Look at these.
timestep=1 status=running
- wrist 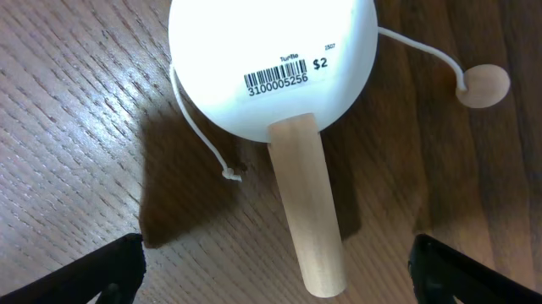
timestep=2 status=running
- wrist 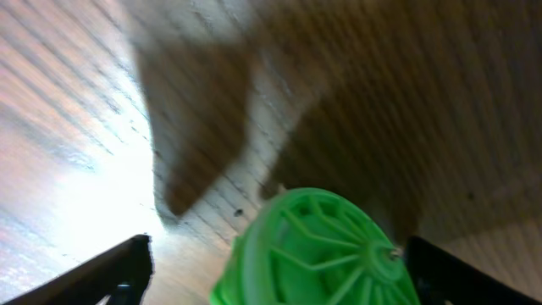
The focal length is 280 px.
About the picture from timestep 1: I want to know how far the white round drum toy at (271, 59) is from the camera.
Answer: 65mm
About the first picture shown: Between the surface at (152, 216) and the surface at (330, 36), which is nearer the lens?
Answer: The surface at (330, 36)
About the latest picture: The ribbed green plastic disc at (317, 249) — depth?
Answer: 71mm
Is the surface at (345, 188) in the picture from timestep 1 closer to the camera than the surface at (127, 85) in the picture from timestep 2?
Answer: No
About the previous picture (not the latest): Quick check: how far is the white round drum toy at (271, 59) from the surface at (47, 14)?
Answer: 58mm
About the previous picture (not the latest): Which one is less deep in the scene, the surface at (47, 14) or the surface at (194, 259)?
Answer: The surface at (47, 14)
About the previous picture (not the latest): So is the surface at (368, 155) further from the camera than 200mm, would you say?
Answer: No
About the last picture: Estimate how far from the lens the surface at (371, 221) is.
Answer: 85mm
